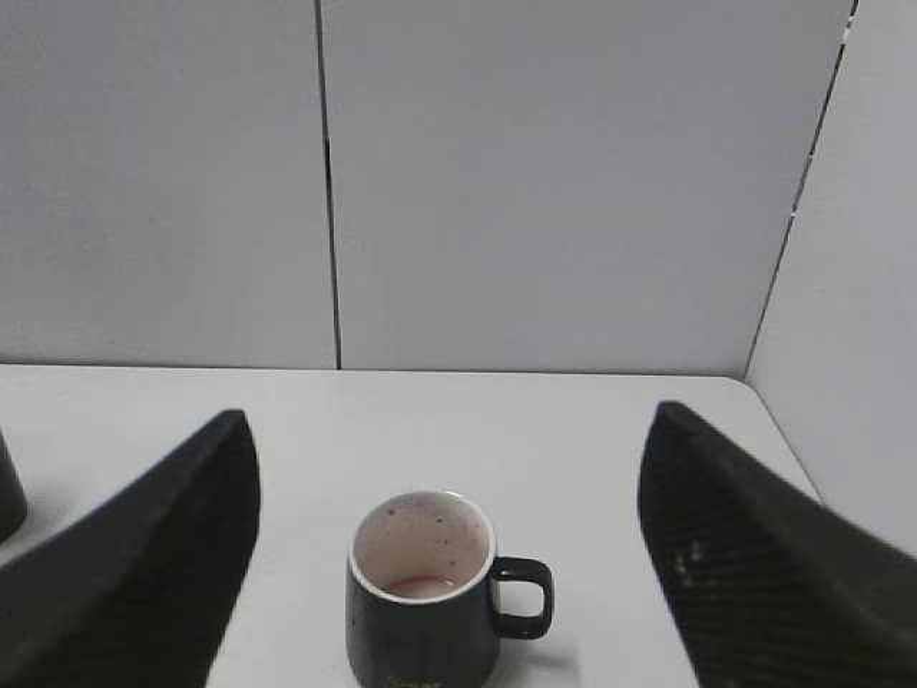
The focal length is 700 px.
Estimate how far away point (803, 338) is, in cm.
57.4
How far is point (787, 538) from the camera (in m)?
0.080
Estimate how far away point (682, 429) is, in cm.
10.8
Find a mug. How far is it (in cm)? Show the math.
Position in the image: (424, 622)
Endpoints: (347, 589), (552, 589)
Size in the image = 552 - 347 = 205 px
Real size: about 10.8 cm
Distance from the camera = focal length * real size / size in the image = 700 * 10.8 / 205 = 36.9 cm
